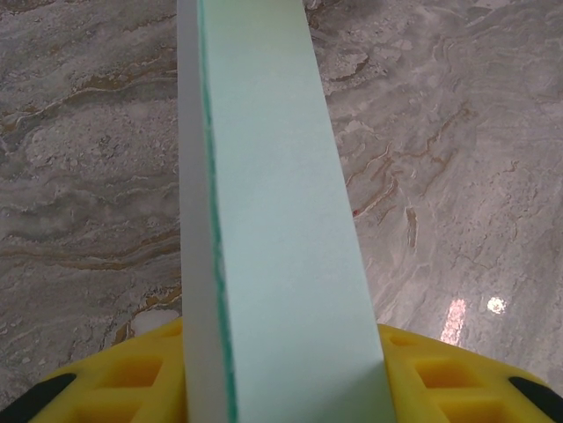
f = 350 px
Query: distance camera the spot at pixel <521, 85>
Result: 25.9 centimetres
Query: Does the spot at pixel <110, 158> sit beyond the 30 centimetres mark from the camera?
Result: no
Query: Please report the distance between the lens and the spot at pixel <369, 79>.
Result: 24.2 centimetres
Query: In the actual world, the spot at pixel <155, 361> is how far from the spot at pixel <110, 158>?
Result: 15.8 centimetres
